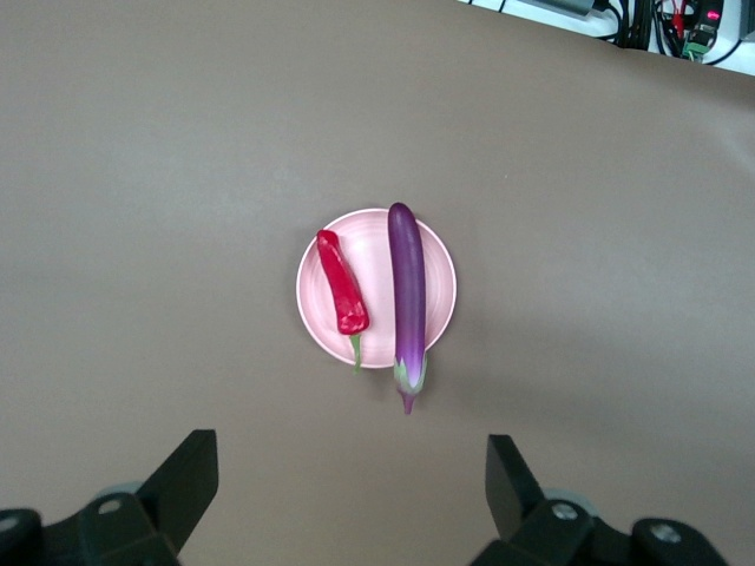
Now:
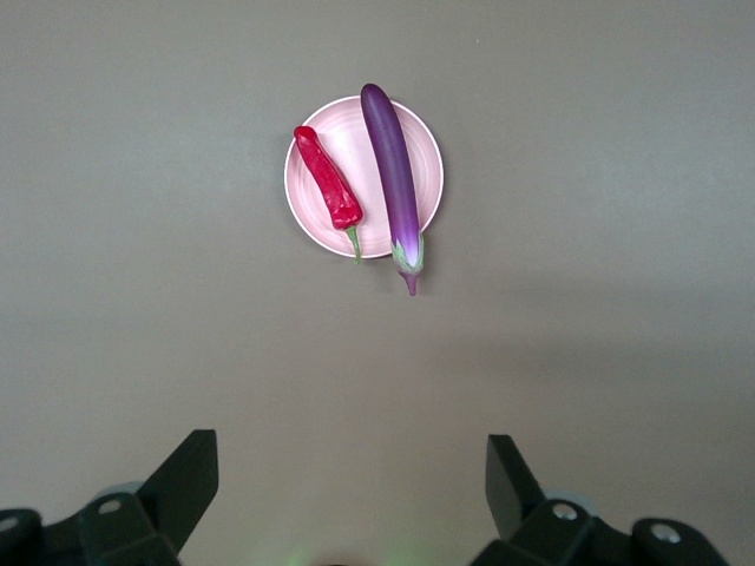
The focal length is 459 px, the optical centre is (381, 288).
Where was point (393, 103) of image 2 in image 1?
[418, 222]
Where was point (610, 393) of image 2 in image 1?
hidden
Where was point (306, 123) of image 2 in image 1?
[329, 226]
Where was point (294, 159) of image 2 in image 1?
[310, 256]
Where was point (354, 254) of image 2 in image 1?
[354, 361]
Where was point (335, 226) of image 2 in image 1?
[340, 331]
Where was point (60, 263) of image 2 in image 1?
[43, 316]
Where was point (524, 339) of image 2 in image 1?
hidden
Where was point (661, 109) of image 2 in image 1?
[665, 269]
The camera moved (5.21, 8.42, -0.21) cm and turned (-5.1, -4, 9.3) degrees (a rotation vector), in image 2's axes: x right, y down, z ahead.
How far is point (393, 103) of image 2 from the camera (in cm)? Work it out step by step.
Same point in image 1: (418, 222)
Lens distortion: small
With the camera's turn undone = (418, 222) rotated by (5.1, 4, -9.3) degrees = (436, 171)
Shift in y = 171 - 103 = 68 px
Pixels from centre = 171 - 288 = -117 px
Depth = (focal length * move down - pixels from centre * move ahead) / shift = (459 * 8.42 - (-117) * (-0.21)) / 68 = (3864.78 - 24.57) / 68 = 3840.21 / 68 = 56.5 cm
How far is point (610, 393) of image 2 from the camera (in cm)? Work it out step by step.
Same point in image 1: hidden, so can't triangulate
Depth ~ 62.6 cm
